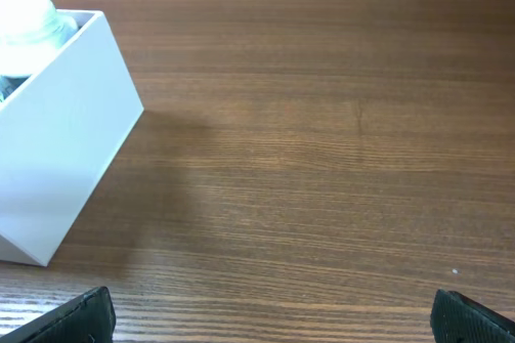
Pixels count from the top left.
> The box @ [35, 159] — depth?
Somewhere near 22.1 cm.
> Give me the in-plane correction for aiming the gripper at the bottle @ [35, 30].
Just 17.6 cm to the left and 7.3 cm up.
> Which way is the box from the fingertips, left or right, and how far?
Just about 16.6 cm to the left.
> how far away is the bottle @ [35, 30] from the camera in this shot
Roughly 23.4 cm.
